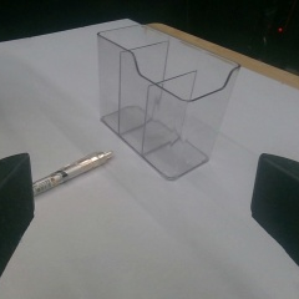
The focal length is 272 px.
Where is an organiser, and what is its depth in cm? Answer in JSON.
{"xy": [167, 98], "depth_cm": 21.2}
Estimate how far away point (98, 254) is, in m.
0.198
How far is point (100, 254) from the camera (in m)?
0.198
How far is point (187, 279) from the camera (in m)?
0.185
